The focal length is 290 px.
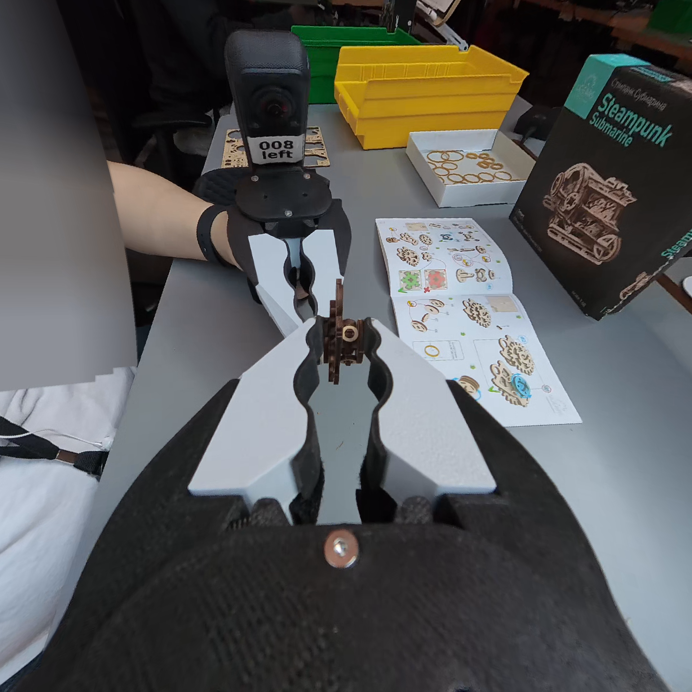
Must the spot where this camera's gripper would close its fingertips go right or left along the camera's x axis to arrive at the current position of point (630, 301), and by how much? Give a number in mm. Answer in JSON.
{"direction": "right", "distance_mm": 324}

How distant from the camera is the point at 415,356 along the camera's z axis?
10.6 cm

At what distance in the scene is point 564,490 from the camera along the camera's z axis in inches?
8.51

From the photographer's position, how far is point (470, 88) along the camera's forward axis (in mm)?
483

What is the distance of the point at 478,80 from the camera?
477 millimetres

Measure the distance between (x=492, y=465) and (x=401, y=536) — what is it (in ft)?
0.098

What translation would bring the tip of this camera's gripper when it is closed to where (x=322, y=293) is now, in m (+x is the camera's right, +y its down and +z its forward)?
(-0.014, -0.023, 0.046)

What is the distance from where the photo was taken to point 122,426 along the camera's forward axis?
237 millimetres

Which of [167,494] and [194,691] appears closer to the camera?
[194,691]

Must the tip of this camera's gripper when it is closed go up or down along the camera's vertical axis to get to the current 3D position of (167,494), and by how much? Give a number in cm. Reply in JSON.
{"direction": "down", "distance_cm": 4.5}

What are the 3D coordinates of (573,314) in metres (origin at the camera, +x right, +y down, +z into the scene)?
(0.249, -0.034, 0.317)

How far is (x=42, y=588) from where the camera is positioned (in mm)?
227

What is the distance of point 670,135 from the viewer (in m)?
0.226

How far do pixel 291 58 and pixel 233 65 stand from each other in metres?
0.030

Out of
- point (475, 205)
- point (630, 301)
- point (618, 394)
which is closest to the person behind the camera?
point (618, 394)

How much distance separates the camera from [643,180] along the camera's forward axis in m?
0.246

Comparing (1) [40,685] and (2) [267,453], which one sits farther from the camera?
(2) [267,453]

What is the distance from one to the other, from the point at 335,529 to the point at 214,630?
0.071 ft

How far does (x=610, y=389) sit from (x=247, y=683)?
1.117ft

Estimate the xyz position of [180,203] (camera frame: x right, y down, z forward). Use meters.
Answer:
(-0.184, -0.158, 0.322)

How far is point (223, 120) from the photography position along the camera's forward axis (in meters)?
0.602

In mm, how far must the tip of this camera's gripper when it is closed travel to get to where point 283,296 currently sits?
62

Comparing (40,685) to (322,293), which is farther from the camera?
(322,293)

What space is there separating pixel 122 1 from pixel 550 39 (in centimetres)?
284.3

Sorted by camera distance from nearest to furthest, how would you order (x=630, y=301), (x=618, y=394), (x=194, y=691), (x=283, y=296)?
(x=194, y=691) < (x=283, y=296) < (x=618, y=394) < (x=630, y=301)

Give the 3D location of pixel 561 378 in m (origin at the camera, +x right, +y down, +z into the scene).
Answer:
(0.201, 0.030, 0.270)

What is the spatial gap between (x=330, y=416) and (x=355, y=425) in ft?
0.074
